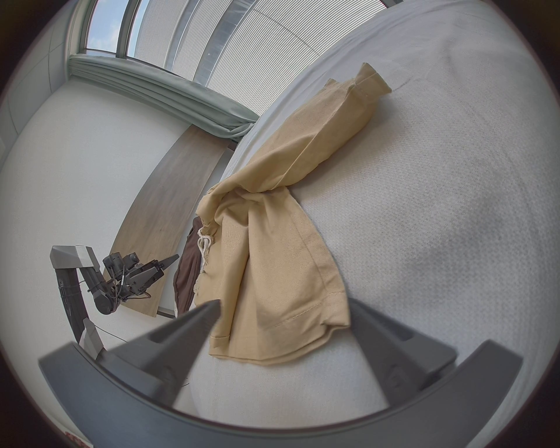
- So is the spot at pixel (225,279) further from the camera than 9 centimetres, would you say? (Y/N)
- Y
